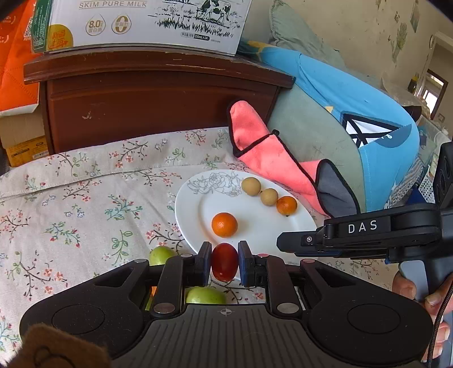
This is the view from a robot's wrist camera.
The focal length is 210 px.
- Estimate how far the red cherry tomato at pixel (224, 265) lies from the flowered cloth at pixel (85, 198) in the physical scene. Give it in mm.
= 215
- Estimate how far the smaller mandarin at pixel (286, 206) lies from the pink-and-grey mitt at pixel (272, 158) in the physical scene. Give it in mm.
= 133
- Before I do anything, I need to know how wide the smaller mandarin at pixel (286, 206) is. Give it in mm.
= 31
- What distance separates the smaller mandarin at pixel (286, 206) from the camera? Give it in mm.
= 295
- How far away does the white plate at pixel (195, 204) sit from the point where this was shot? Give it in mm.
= 269
